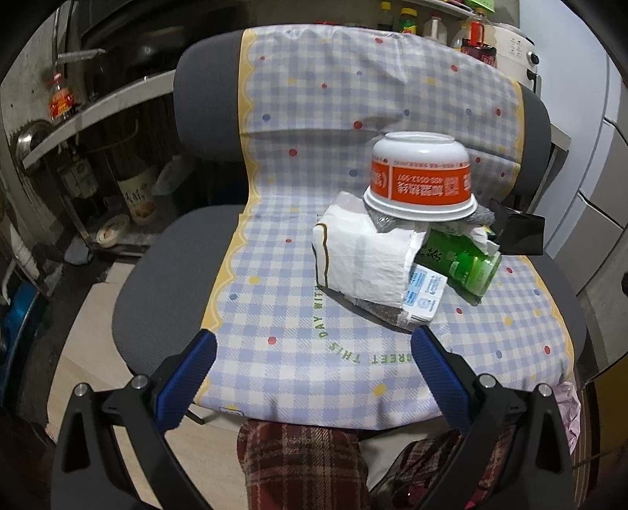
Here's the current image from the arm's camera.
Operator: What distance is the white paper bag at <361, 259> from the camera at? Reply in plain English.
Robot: Somewhere near 9.3 inches.
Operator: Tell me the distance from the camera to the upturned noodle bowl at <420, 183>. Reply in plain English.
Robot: That's 8.6 inches.
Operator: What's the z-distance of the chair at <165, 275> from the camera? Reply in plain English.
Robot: Depth: 12.3 inches.
